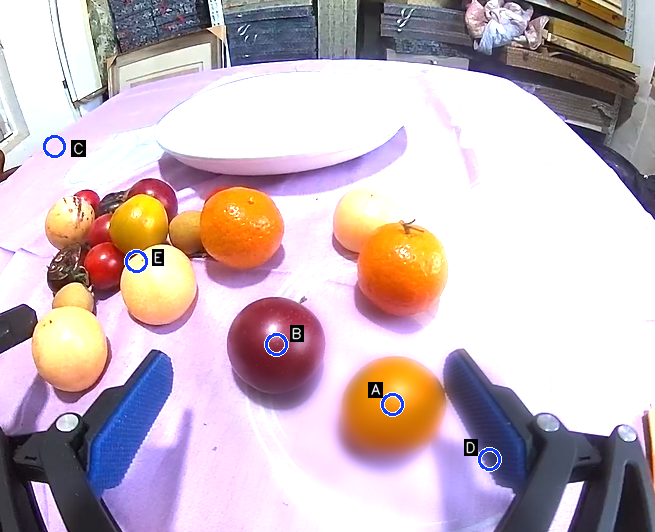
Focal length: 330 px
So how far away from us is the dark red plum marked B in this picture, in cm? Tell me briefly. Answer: It's about 12.0 cm away.
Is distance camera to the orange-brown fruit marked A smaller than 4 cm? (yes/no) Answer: No
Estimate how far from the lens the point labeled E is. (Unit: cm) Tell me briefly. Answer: That's 15.3 cm.
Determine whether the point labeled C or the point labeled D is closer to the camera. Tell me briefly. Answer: The point labeled D, I think.
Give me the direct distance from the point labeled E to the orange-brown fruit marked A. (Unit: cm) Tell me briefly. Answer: About 14.1 cm apart.
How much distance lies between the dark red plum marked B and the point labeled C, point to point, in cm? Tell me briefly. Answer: Estimated: 62.5 cm.
